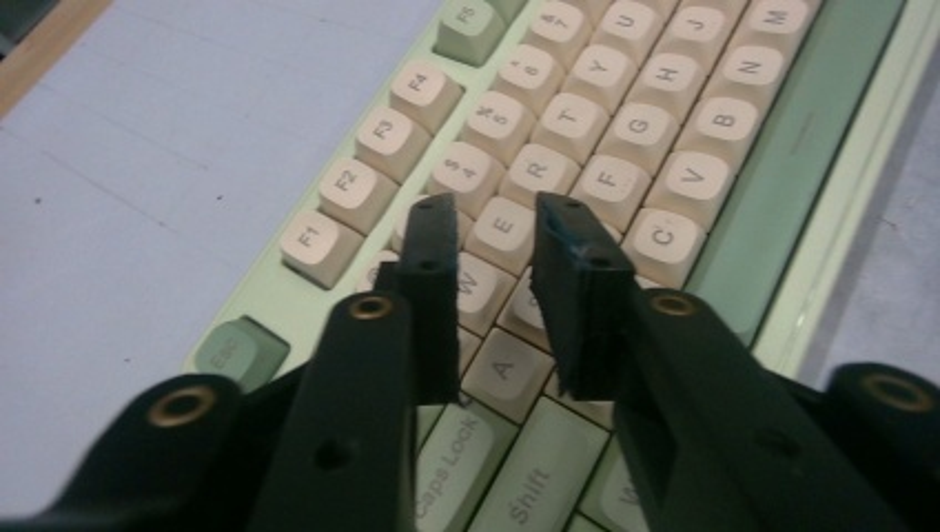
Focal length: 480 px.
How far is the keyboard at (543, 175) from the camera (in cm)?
12.9
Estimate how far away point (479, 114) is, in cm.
13.9
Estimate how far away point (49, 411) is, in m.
0.18
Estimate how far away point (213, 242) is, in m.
0.19
